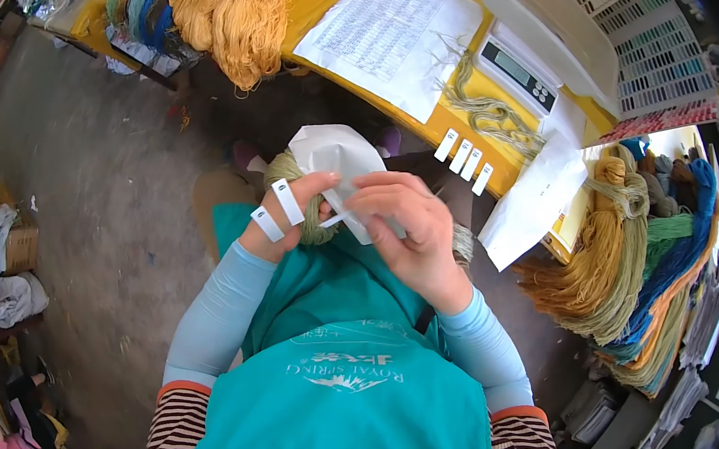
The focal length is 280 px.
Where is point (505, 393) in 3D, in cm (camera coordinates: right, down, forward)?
(19.4, 21.2, 28.1)

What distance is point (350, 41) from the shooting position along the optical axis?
13.39 inches

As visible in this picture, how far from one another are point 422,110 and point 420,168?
23.0cm

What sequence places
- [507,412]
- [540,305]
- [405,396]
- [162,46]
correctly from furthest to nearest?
[540,305] → [162,46] → [507,412] → [405,396]

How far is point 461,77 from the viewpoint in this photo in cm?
35.2

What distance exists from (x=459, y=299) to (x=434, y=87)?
0.279m

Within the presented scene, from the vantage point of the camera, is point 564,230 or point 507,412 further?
point 564,230

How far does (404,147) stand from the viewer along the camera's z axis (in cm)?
97.5

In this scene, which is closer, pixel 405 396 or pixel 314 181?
pixel 405 396

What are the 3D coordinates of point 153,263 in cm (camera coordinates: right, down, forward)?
(-86.0, 15.5, 94.7)

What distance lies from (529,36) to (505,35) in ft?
0.132

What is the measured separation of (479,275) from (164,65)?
4.927 feet

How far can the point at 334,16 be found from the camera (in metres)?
0.331

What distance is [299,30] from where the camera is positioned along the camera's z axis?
12.97 inches

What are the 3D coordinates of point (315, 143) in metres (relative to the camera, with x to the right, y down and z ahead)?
(-0.051, -0.096, 0.323)

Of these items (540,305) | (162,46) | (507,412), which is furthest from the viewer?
(540,305)

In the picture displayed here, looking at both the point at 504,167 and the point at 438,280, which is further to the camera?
the point at 504,167

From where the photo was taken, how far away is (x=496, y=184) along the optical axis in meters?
0.368

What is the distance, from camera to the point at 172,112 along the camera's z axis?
910mm

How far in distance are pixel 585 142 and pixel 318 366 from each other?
1.831 feet

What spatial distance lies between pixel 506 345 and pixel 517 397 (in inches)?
3.25

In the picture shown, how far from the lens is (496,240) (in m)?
0.378

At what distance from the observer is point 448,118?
0.357m
